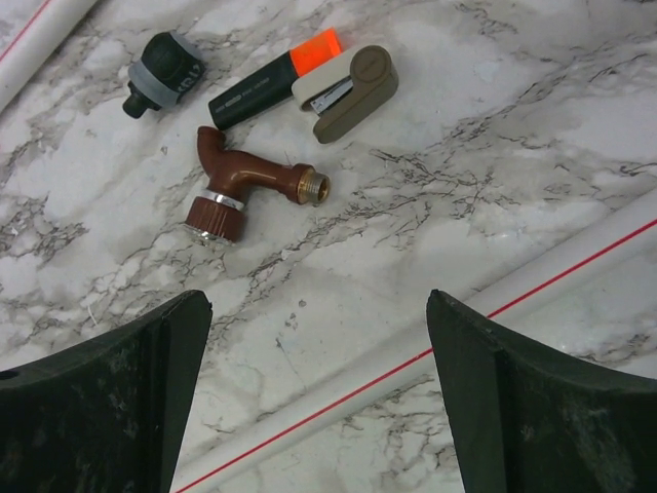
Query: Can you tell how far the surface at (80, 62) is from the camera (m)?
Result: 0.344 m
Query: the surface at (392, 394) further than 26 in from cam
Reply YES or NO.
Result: NO
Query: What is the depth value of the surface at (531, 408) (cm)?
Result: 7.1 cm
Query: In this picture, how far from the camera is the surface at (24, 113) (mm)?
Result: 366 mm
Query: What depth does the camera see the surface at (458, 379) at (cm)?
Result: 11.2 cm
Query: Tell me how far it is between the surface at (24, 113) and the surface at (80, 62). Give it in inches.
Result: 3.1 in
